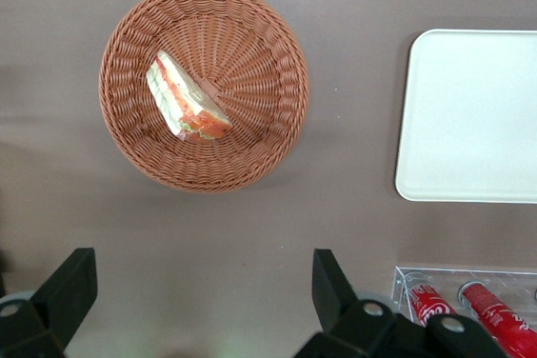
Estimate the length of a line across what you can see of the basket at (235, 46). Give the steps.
Physical size ~ 29.1 cm
Edges: (99, 87), (308, 87)
Apparent size = 308 - 99 = 209 px
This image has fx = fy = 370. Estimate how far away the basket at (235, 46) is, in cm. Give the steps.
Distance from the camera = focal length * physical size / apparent size = 370 * 29.1 / 209 = 51.5 cm
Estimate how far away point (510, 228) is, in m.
0.604
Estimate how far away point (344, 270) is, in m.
0.630
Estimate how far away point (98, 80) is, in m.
0.571
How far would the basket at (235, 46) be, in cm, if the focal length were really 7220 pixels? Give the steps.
Distance from the camera = focal length * physical size / apparent size = 7220 * 29.1 / 209 = 1005.3 cm
